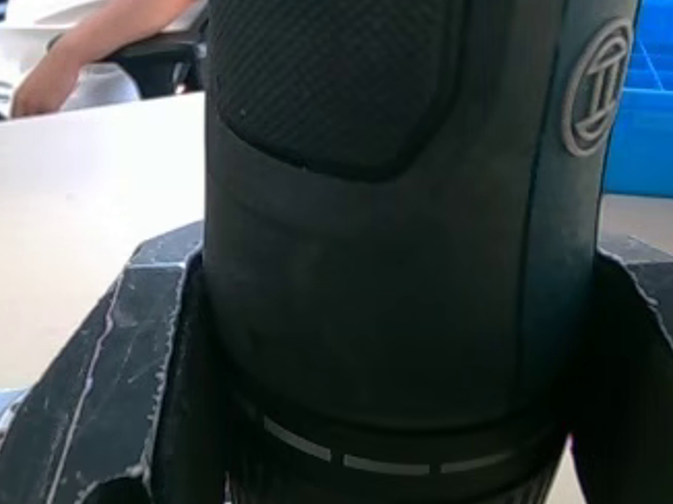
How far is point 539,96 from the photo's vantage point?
0.192ft

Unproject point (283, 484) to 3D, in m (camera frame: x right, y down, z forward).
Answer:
(-0.005, 0.022, 0.080)

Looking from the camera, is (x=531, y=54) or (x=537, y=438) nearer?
(x=531, y=54)

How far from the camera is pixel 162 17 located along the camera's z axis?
1.15 meters

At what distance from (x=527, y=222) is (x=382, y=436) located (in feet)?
0.08

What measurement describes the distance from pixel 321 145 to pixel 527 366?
0.03 metres

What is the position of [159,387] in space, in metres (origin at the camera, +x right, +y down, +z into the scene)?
(-0.014, 0.010, 0.064)

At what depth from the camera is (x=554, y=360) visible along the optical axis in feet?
0.25

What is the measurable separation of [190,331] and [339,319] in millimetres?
13

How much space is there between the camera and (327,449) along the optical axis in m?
0.07

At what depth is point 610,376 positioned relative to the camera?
0.254ft

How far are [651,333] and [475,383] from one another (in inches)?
0.61

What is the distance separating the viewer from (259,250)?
2.71 inches

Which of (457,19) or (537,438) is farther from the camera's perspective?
(537,438)

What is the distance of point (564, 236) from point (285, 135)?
2.5 centimetres

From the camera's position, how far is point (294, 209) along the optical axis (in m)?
0.07

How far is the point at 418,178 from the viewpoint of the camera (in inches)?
2.37

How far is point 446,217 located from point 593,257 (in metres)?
0.02

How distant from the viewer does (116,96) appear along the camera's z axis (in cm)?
119.2

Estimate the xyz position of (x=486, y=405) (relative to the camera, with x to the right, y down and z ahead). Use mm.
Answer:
(13, 13, 72)
